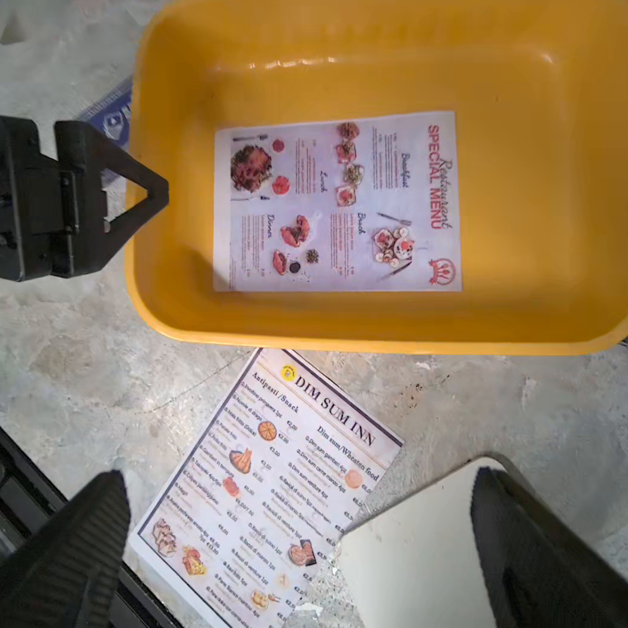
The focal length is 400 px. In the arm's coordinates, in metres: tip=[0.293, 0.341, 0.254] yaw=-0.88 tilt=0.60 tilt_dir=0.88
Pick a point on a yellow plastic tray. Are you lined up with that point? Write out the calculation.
Yellow plastic tray: pixel (510, 42)
Where the gripper would land, going straight down: (328, 369)
Offset right in the picture ≈ 0.148 m
Offset up in the picture ≈ 0.250 m
Picture right, in the arm's axes = (cos(yaw), sin(yaw)) = (cos(-0.88), sin(-0.88)) = (0.637, -0.771)
Picture up, in the arm's axes = (-sin(yaw), cos(yaw)) = (0.771, 0.637)
Move = offset right · picture right + offset up · picture up = 0.148 · (0.637, -0.771) + 0.250 · (0.771, 0.637) = (0.287, 0.045) m
Target = tip + move = (0.293, 0.341) + (0.287, 0.045) = (0.580, 0.386) m
Distance to move = √(0.287² + 0.045²) = 0.291 m
Lined up (within 0.02 m)? 0.291 ≥ 0.02, so no
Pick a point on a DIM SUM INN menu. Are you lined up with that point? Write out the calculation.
DIM SUM INN menu: pixel (239, 531)
Where the gripper would land, going straight down: (328, 369)
Offset right in the picture ≈ -0.074 m
Offset up in the picture ≈ -0.126 m
Picture right, in the arm's axes = (cos(yaw), sin(yaw)) = (cos(-0.88), sin(-0.88)) = (0.637, -0.771)
Picture up, in the arm's axes = (-sin(yaw), cos(yaw)) = (0.771, 0.637)
Move = offset right · picture right + offset up · picture up = -0.074 · (0.637, -0.771) + (-0.126) · (0.771, 0.637) = (-0.144, -0.023) m
Target = tip + move = (0.293, 0.341) + (-0.144, -0.023) = (0.149, 0.318) m
Distance to move = √((-0.144)² + (-0.023)²) = 0.146 m
Lined up (within 0.02 m)? 0.146 ≥ 0.02, so no
